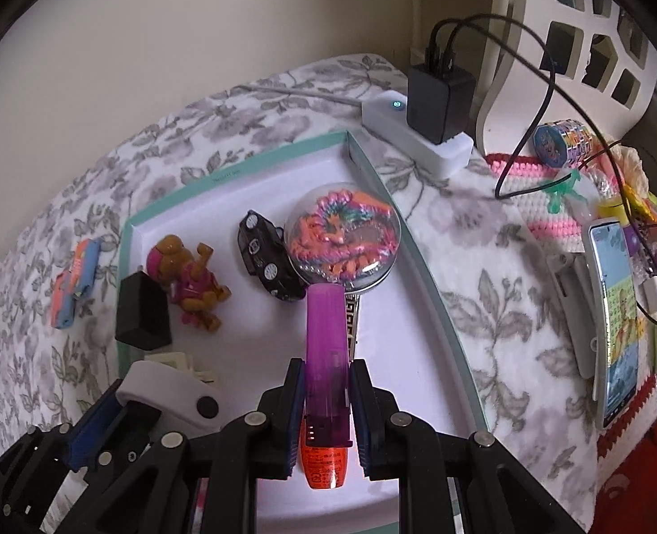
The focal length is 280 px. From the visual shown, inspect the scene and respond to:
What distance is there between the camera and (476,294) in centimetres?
17.9

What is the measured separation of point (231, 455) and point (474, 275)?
19.2 cm

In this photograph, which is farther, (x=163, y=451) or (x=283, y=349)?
(x=283, y=349)

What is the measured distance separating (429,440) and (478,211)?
0.203 m

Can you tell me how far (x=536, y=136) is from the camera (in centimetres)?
23.2

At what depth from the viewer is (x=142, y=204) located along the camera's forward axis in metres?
0.264

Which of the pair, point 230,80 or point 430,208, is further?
point 230,80

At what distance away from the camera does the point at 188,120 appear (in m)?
0.328

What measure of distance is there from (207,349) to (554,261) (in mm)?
299

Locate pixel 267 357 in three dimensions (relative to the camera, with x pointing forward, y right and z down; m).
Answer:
(0.175, -0.041, 0.060)

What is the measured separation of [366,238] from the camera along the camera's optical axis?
0.155 metres

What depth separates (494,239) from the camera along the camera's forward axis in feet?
0.645

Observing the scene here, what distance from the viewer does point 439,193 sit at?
0.723ft

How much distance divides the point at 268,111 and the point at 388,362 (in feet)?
1.027

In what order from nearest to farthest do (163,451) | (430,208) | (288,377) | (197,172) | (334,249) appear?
1. (163,451)
2. (288,377)
3. (334,249)
4. (430,208)
5. (197,172)

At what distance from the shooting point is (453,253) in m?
0.195

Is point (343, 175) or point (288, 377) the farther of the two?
point (343, 175)

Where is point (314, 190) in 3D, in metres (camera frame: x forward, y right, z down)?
(0.175, -0.009, -0.050)

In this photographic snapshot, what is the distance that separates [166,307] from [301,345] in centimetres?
11.7

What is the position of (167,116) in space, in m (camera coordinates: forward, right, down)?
(0.353, -0.266, -0.262)

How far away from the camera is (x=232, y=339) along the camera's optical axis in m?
0.183

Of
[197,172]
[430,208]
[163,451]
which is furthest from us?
[197,172]

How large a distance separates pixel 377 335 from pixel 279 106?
0.296m
